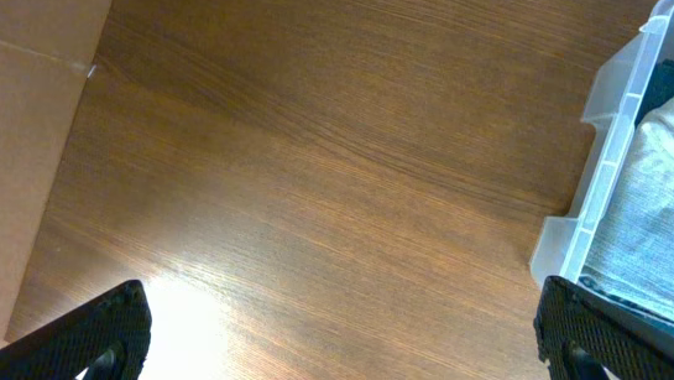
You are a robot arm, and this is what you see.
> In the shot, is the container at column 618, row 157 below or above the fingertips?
above
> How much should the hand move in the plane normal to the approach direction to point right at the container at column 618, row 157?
right 20.0 centimeters; down 5.7 centimeters
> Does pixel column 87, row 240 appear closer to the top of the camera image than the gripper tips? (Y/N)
Y
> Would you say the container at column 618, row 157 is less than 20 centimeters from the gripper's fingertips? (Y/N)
N
